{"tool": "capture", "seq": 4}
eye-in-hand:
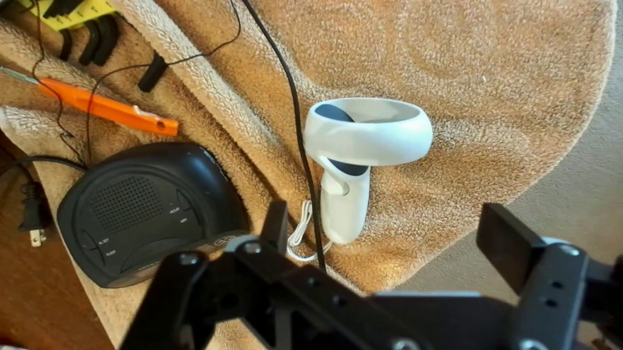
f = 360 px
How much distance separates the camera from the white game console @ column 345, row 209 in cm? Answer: 30.5cm.
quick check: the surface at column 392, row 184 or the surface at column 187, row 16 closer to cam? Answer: The surface at column 187, row 16.
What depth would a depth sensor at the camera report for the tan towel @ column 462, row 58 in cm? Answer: 31.2cm.
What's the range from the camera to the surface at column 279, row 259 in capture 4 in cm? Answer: 11.0cm.
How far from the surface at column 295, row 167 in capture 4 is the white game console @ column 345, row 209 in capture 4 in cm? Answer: 5.6cm.
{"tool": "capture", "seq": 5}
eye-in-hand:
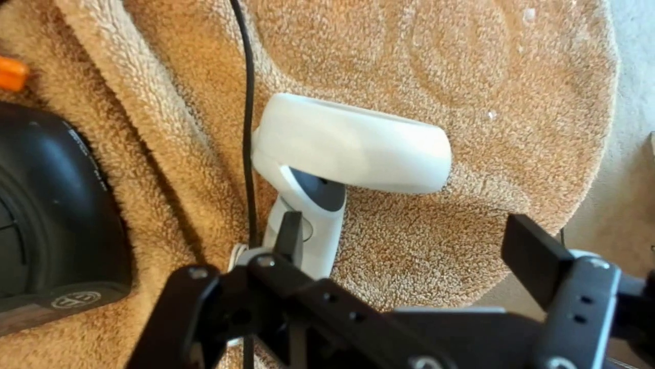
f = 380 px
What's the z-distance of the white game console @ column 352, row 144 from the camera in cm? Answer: 14.7cm.
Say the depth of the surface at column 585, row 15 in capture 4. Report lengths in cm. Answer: 31.3cm.
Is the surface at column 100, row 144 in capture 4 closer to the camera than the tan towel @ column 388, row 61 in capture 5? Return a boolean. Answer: False
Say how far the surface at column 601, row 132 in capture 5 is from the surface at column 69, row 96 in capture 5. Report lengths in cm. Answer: 36.0cm.
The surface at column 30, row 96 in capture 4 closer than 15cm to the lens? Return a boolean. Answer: False
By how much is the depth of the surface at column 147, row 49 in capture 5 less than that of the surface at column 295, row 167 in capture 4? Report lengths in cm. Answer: 13.2cm.
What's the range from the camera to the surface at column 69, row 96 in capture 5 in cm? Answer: 16.9cm.
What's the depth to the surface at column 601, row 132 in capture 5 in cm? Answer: 30.1cm.
